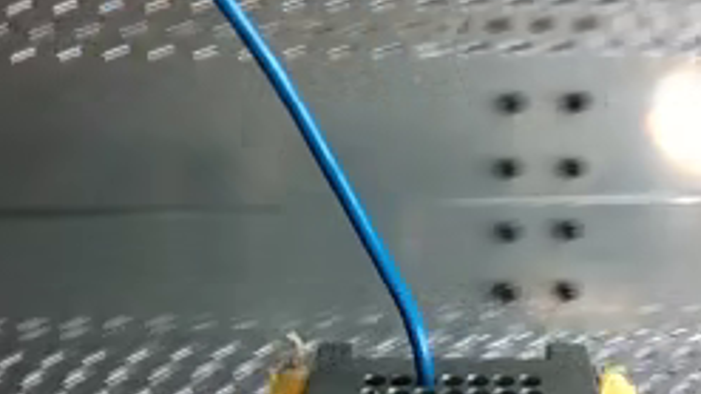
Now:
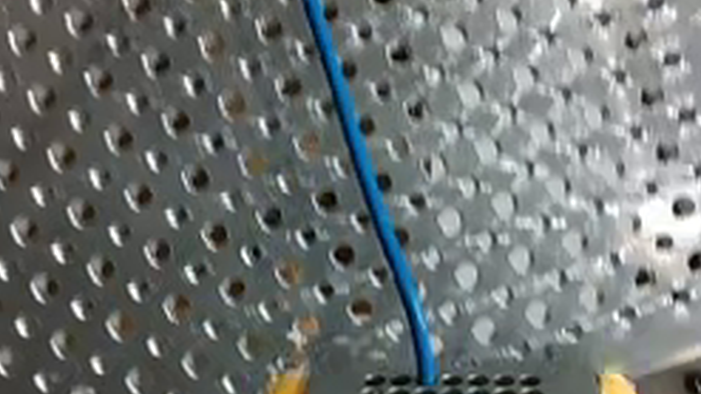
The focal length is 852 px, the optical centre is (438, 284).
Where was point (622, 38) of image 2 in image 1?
out of view
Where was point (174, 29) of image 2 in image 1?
out of view
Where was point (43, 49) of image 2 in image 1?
out of view
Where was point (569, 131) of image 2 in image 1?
out of view
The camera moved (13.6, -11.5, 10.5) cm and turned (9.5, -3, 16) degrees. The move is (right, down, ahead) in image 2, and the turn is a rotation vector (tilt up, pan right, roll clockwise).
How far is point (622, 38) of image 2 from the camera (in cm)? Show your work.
In image 1: out of view, so can't triangulate
Estimated depth ≈ 29.9 cm
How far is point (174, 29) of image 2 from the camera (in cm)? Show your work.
In image 1: out of view, so can't triangulate
Estimated depth ≈ 29.4 cm
